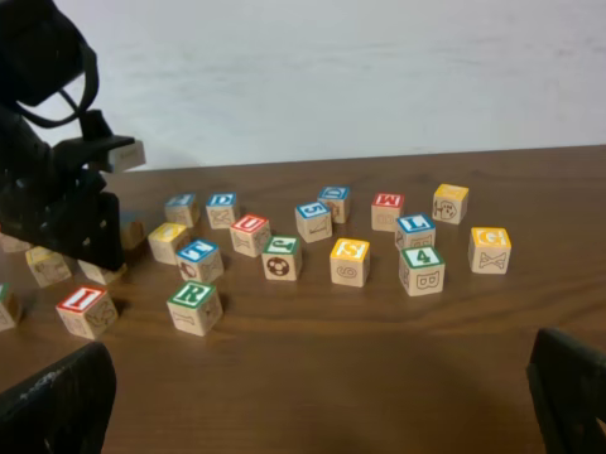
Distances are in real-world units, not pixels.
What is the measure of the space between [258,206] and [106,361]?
1.391ft

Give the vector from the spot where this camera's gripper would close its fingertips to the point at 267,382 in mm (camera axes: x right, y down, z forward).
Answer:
(-27, 76, 195)

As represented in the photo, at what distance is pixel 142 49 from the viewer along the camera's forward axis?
21.85 inches

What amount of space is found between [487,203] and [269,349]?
0.306 meters

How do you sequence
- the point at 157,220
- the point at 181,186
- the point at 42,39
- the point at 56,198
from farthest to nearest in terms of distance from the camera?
1. the point at 181,186
2. the point at 157,220
3. the point at 56,198
4. the point at 42,39

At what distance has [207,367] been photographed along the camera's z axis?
1.006ft

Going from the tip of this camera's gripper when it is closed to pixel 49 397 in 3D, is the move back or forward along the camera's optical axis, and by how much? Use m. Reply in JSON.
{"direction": "back", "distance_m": 0.022}

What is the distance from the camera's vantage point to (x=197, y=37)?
1.773 feet

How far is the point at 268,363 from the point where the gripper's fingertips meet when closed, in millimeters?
221

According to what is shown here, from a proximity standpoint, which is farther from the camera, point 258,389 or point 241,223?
point 241,223

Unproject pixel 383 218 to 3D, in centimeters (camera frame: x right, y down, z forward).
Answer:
(8.5, -0.9, 43.2)

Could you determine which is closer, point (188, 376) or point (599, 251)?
point (188, 376)

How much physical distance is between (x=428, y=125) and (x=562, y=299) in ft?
1.070

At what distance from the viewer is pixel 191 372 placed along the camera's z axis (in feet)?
0.996

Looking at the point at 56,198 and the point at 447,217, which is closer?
the point at 56,198

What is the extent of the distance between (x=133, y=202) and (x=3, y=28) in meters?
0.295

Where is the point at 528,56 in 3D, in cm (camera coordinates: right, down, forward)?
(29.2, -22.2, 51.9)

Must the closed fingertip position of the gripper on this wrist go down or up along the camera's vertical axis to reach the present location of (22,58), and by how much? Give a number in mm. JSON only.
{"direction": "up", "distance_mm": 154}

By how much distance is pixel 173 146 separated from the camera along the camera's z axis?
628 millimetres

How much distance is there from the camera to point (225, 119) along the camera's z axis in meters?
0.598

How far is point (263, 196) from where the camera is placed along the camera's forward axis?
1.754 ft

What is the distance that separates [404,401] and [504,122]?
0.455 meters

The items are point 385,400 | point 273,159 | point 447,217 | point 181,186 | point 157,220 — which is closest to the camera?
point 385,400

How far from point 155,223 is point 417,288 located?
12.58 inches

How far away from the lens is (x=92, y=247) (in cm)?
36.1

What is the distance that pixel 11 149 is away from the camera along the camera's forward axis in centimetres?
30.0

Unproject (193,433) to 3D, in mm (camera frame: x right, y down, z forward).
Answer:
(-70, 132, 262)
